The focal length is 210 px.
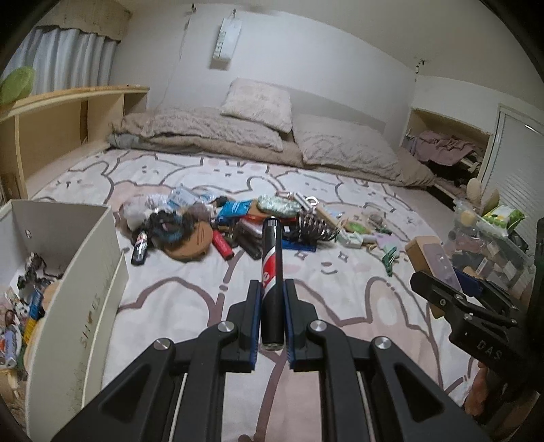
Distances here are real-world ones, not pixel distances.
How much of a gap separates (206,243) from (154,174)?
0.413 meters

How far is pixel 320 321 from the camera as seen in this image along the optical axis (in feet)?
0.262

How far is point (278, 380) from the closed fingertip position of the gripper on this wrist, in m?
0.149

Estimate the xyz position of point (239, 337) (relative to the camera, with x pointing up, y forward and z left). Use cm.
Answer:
(-4.2, 7.7, 1.2)

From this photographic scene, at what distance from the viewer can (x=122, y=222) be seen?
0.368 m

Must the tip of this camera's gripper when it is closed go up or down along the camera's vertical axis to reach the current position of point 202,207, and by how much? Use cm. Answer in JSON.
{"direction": "up", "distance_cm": 9.0}

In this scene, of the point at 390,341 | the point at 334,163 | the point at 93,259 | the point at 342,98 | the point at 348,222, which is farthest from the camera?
the point at 342,98

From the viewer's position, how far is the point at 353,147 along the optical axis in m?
1.004

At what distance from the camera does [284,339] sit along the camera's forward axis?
9.4 cm

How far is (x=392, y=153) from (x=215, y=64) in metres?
1.225

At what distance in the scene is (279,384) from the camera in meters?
0.192

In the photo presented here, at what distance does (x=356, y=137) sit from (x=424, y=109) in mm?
807

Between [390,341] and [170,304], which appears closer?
[390,341]

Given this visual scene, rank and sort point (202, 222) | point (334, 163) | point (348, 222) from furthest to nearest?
point (334, 163), point (348, 222), point (202, 222)

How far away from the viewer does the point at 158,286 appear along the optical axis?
272mm

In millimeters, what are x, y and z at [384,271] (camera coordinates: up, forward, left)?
(-85, 412, -256)

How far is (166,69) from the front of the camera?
87.4 cm

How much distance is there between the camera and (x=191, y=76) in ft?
3.104

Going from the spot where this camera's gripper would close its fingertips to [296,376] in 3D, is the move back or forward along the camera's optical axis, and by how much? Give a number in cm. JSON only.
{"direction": "forward", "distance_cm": 7.3}

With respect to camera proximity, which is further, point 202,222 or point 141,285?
point 202,222

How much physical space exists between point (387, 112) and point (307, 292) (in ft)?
5.304

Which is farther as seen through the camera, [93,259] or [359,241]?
[359,241]

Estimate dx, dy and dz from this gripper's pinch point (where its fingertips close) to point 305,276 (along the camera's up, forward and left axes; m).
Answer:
(-0.042, 0.230, -0.062)

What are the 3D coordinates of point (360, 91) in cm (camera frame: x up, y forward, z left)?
(100.9, 112.9, -64.1)

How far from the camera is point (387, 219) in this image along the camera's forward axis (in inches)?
26.30

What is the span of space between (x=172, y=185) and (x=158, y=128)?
0.403 m

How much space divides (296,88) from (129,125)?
100.2 centimetres
